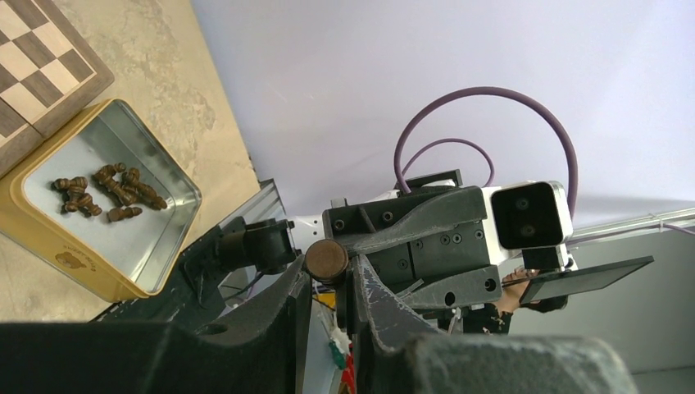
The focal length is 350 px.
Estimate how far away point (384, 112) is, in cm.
77.9
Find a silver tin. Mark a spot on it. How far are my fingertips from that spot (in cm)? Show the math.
Where the fingertips would meet: pixel (334, 260), depth ≈ 14.8 cm
Silver tin: pixel (168, 238), depth ≈ 49.6 cm
Ahead = object depth - fingertip depth = 49.6 - 14.8 = 34.8 cm
Right of the fingertips ≈ -25.3 cm
Down from the fingertips ≈ 2.9 cm
Straight-line distance = sqrt(ahead^2 + right^2 + down^2) = sqrt(34.8^2 + (-25.3)^2 + 2.9^2) = 43.1 cm
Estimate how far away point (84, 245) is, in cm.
34.3
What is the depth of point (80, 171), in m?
0.410
